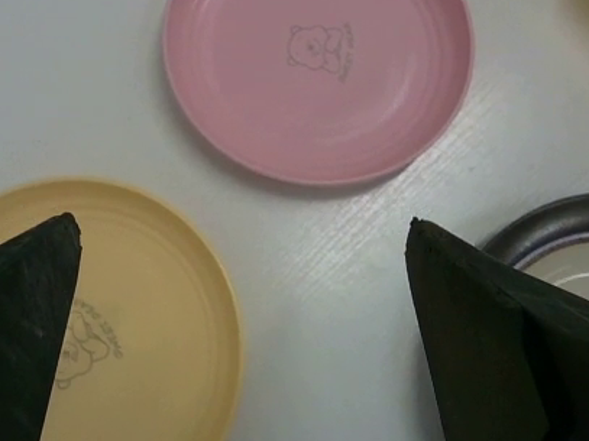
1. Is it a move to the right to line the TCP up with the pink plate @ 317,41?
yes
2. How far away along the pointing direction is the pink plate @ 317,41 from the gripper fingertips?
about 227mm
